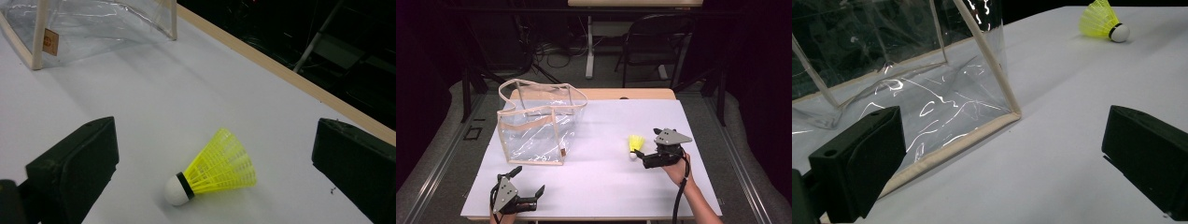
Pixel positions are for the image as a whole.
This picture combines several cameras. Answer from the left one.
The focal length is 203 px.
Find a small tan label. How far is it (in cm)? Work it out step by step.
Pixel: (49, 41)
Endpoints: (49, 52), (52, 30)
Size in pixels = √((52 - 49)² + (52 - 30)²) = 22 px
Physical size ≈ 2.9 cm
Distance from the camera = focal length · physical size / size in pixels = 203 · 2.9 / 22 = 26.8 cm
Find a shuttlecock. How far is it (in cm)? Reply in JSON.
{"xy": [216, 168], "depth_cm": 17.9}
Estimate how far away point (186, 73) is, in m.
0.338
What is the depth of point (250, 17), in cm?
182.6
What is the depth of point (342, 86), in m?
0.889
